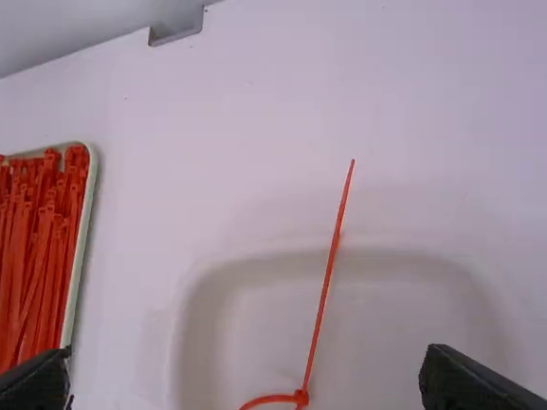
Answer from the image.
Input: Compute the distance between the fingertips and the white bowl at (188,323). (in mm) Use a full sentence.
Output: The Euclidean distance from the gripper fingertips to the white bowl at (188,323) is 155 mm.
